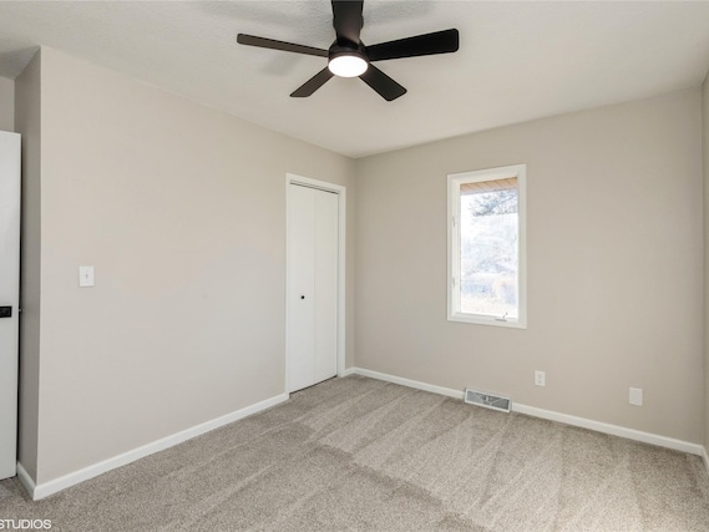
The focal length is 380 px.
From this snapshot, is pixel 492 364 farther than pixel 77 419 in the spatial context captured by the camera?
Yes

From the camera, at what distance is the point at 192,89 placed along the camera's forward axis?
2.63 metres

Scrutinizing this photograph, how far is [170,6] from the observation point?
5.88ft

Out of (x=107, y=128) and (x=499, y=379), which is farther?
(x=499, y=379)

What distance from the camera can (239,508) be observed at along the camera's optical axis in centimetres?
201

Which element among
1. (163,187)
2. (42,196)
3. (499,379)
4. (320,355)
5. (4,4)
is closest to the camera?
(4,4)

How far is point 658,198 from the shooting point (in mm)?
2686

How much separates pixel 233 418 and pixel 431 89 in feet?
9.61

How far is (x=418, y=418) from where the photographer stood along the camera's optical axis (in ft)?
10.4

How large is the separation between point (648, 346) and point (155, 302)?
3.49m

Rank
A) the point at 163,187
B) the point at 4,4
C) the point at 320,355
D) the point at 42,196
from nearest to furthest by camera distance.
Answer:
1. the point at 4,4
2. the point at 42,196
3. the point at 163,187
4. the point at 320,355

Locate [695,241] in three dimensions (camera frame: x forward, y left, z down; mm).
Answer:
(2566, -2280, -167)

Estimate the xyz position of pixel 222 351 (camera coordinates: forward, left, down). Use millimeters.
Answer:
(3034, 1060, 689)

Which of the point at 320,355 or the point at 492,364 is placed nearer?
the point at 492,364

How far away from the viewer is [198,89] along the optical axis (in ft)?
8.64

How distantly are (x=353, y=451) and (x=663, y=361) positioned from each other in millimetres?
2261

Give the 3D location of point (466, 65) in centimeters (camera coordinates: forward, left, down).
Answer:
(230, -68, -121)

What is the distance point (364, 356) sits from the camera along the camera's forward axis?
14.3 feet

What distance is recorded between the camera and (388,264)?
13.6 ft

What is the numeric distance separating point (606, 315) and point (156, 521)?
320 centimetres

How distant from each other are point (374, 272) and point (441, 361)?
1192 millimetres

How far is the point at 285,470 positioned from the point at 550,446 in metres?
1.83

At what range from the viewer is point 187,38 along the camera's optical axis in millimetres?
2040
